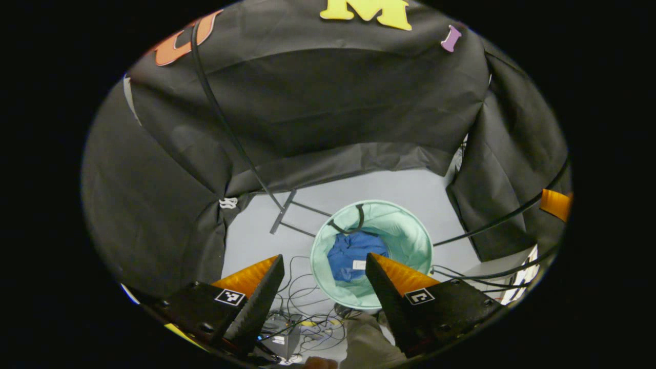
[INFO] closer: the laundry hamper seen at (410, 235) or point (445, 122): the laundry hamper seen at (410, 235)
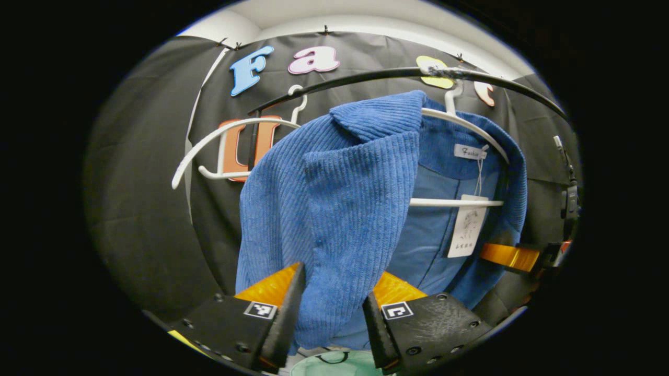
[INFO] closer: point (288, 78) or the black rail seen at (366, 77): the black rail seen at (366, 77)
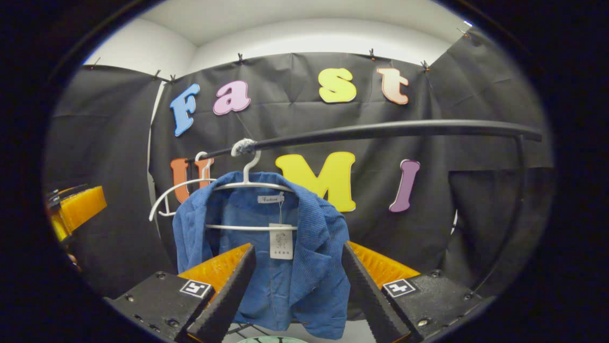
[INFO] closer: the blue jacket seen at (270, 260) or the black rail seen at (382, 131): the black rail
